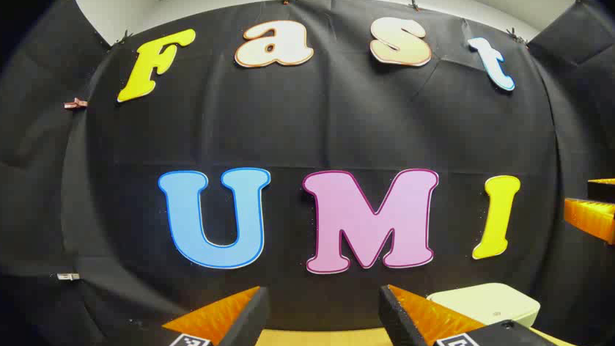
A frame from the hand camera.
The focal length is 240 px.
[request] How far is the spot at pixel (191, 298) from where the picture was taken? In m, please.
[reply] 0.564 m
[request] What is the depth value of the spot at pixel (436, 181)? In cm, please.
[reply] 56.3 cm
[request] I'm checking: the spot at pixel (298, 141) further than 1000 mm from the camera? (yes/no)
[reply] no
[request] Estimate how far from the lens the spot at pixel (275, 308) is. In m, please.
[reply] 0.566 m
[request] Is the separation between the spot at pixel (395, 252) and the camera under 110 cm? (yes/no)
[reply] yes
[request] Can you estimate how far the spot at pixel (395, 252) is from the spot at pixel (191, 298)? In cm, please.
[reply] 63.1 cm
